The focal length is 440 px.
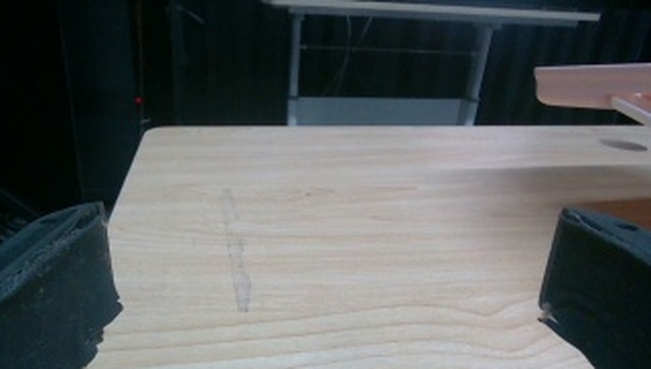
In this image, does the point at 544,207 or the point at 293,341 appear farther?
the point at 544,207

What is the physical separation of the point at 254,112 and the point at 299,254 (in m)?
1.185

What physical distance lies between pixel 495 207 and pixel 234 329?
24.7 centimetres

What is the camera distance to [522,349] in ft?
0.725

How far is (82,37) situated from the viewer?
109.8 cm

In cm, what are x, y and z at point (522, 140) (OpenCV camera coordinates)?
(23.4, -5.2, 55.2)

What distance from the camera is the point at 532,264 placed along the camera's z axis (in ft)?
0.962

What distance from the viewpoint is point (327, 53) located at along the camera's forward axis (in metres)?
1.415

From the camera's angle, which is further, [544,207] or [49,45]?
[49,45]

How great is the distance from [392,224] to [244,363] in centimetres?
17.0

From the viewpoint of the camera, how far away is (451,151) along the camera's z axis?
1.622 ft

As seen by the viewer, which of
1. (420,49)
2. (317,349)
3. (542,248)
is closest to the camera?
(317,349)

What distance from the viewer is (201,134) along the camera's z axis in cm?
47.9

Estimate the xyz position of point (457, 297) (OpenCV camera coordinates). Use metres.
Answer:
(0.075, 0.065, 0.255)

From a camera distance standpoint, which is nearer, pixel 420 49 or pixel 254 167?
pixel 254 167

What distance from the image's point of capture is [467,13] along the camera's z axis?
1.072 metres

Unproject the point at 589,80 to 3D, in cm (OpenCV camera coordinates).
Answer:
(20.6, -8.2, 36.9)

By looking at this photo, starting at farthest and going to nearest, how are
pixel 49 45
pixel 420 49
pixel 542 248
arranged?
pixel 420 49
pixel 49 45
pixel 542 248

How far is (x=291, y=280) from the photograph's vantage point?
0.829 ft

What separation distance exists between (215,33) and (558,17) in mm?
893

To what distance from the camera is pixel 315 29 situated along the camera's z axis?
4.499 ft

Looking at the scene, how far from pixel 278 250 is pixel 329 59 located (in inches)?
48.20

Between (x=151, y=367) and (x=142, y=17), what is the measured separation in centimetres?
116.1
